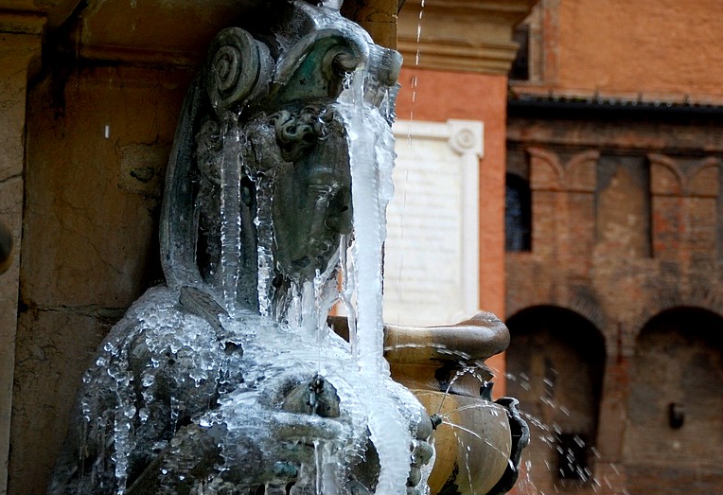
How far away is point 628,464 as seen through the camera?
88.4 ft

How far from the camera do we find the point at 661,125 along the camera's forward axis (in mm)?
27567

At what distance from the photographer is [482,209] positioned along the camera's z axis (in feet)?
66.8

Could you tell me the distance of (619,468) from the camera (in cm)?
2663

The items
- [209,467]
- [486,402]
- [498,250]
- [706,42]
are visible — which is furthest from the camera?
[706,42]

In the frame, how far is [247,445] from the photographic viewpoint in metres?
2.98

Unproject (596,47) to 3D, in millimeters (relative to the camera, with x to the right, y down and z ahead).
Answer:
(3918, -3327, 29705)

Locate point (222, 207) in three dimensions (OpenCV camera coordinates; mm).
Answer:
(-262, -75, 3362)

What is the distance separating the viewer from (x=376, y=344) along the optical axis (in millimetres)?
3408

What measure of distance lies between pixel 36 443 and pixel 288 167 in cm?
70

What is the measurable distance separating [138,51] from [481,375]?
1.15 m

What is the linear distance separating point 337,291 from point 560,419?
23867 mm

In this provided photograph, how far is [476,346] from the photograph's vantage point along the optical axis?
408 centimetres

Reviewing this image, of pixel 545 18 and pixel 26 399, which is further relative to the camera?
pixel 545 18

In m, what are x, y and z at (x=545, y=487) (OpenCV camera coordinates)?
(2.20, 2.88, 21.35)

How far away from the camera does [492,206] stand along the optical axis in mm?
20538

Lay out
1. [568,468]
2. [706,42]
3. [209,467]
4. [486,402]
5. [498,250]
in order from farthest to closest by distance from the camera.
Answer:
[706,42] > [568,468] > [498,250] > [486,402] > [209,467]

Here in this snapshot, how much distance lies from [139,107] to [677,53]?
89.8 ft

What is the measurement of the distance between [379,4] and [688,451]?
2454 cm

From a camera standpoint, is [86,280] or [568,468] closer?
[86,280]

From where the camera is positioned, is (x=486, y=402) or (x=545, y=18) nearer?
(x=486, y=402)

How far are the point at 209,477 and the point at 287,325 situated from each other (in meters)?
0.54

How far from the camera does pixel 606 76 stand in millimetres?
29596
